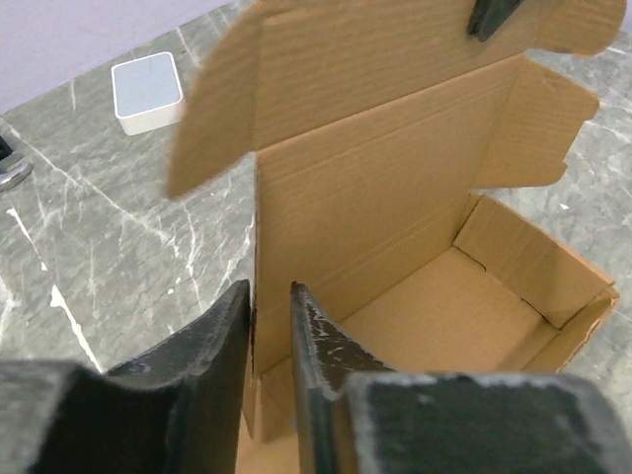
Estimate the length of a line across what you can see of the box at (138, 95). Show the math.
Physical size ~ 7.0 cm
Opposite edges: (114, 102), (179, 85)
Size in pixels = sqrt((179 - 114)**2 + (102 - 85)**2) = 67 px
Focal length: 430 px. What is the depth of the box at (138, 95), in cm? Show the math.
Depth = focal length * physical size / size in pixels = 430 * 7.0 / 67 = 44.9 cm
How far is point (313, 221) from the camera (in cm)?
17.3
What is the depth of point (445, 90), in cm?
17.7
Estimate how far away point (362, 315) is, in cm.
27.9
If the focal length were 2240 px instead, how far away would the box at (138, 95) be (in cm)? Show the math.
Depth = focal length * physical size / size in pixels = 2240 * 7.0 / 67 = 234.0 cm
